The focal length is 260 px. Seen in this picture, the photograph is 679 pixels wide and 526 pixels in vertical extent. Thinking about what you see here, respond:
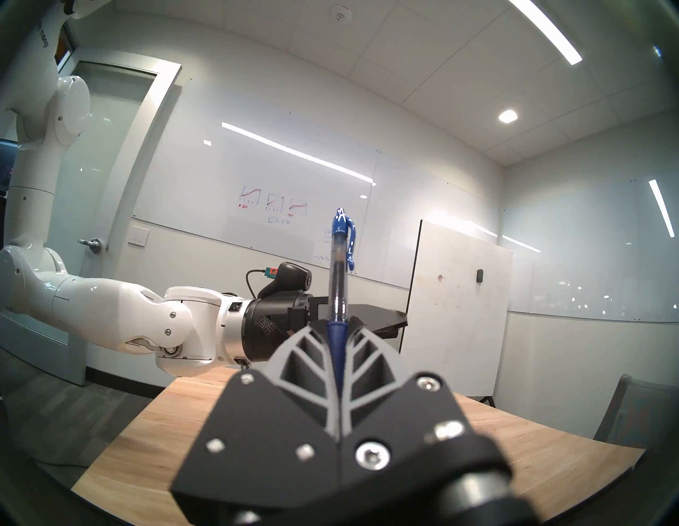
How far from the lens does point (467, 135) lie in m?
2.684

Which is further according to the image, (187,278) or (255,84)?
(255,84)

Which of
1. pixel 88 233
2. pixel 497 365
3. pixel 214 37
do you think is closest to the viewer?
pixel 88 233

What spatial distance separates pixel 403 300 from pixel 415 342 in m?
0.424

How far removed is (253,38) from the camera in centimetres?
203.4

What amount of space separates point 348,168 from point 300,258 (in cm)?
92.1

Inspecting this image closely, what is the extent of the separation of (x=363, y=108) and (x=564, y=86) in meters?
1.791

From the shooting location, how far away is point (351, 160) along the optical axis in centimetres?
228.8

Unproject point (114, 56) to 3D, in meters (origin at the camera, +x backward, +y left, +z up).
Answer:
(-1.522, 1.770, 1.597)

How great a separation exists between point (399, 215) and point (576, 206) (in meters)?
1.745

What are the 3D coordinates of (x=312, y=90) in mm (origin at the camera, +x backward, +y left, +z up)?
(-2210, 205, 1494)

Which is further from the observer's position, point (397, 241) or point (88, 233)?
point (397, 241)

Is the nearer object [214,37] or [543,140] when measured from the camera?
[214,37]

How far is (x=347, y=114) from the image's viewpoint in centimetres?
231.4

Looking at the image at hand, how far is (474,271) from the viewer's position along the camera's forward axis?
90.63 inches

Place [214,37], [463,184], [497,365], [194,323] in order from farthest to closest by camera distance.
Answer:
[463,184] → [497,365] → [214,37] → [194,323]

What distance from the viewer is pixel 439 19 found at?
152.6cm

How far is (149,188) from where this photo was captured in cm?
171.0

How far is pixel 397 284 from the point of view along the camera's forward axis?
7.772 feet

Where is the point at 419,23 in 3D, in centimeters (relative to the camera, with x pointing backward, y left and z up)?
(-160.9, -61.6, 170.6)

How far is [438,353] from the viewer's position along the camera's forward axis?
2.138m

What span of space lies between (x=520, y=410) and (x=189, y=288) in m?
2.986

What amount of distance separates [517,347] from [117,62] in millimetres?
4384
